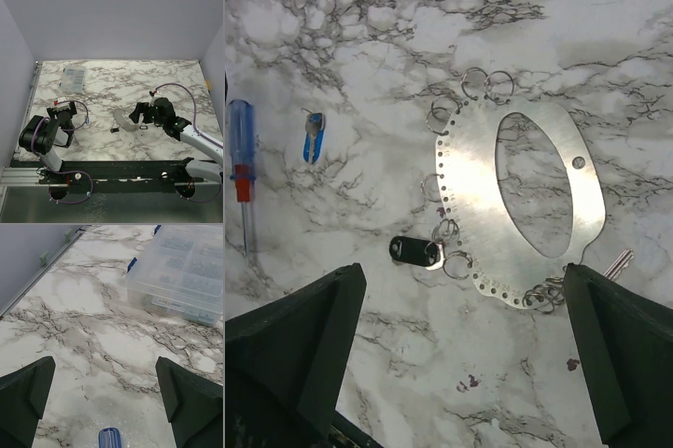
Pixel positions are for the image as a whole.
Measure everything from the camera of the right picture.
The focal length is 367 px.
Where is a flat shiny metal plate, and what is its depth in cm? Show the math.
Pixel: (524, 182)
Edges: (493, 104), (546, 276)
Size in the image = sqrt((546 - 493)**2 + (276 - 104)**2) = 180 px
Actual size ~ 14.0 cm
Depth = focal length * actual size / size in the image = 367 * 14.0 / 180 = 28.5 cm
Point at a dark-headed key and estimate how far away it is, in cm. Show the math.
Pixel: (415, 250)
Edges: (414, 265), (419, 239)
Size in the image = sqrt((419 - 414)**2 + (265 - 239)**2) = 26 px
Actual size ~ 2.2 cm
Depth = focal length * actual size / size in the image = 367 * 2.2 / 26 = 31.1 cm
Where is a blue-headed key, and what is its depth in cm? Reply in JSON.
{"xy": [313, 139], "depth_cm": 37.6}
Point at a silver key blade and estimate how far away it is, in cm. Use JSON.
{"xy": [620, 264], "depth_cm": 24.1}
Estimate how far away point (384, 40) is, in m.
0.345
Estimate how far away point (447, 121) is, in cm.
30.7
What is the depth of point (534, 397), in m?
0.260
